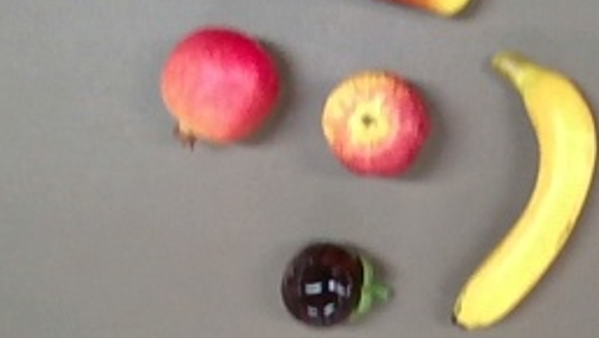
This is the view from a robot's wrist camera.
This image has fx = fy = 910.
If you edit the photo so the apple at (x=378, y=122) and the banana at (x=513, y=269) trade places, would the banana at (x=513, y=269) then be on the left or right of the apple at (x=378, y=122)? left
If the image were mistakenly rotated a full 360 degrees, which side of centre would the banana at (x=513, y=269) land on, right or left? right
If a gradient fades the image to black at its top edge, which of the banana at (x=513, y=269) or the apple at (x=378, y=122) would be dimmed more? the apple
